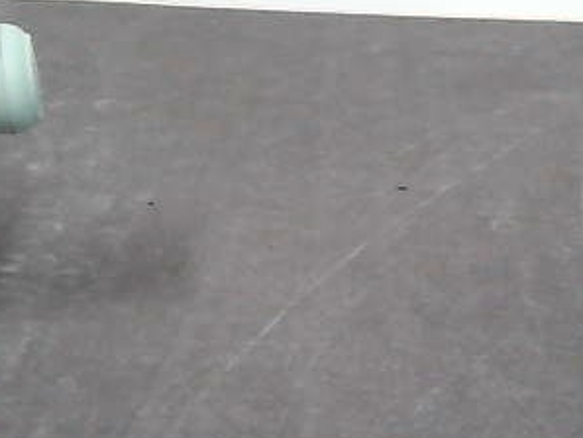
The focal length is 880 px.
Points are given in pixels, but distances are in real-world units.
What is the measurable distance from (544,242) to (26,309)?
232mm

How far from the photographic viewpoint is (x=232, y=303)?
358mm

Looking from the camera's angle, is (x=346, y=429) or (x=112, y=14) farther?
(x=112, y=14)

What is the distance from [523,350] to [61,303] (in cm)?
18.3

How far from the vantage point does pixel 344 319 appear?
0.352 meters

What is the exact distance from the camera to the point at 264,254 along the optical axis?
0.392 m

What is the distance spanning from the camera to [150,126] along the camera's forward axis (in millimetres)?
504

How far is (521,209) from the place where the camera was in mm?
439

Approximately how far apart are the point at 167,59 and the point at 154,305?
280mm

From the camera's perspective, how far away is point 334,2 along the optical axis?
70.0 centimetres

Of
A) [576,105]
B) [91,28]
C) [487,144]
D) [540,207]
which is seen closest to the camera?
[540,207]

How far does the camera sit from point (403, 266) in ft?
1.273

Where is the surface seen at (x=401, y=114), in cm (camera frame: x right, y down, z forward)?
(6.6, -6.2, 53.4)

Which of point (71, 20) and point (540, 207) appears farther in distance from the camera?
point (71, 20)

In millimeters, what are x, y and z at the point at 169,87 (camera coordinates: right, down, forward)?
(-75, -81, 555)

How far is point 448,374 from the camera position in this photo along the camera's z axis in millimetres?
324

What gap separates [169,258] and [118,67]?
0.231m

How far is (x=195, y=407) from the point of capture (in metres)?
0.303

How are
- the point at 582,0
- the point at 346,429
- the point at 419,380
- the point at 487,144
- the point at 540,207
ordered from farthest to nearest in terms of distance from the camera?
the point at 582,0 → the point at 487,144 → the point at 540,207 → the point at 419,380 → the point at 346,429

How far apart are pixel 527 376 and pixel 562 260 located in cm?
8.9

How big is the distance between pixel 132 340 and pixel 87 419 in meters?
0.045

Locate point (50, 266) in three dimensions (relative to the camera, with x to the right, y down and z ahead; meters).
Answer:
(-0.102, 0.020, 0.376)
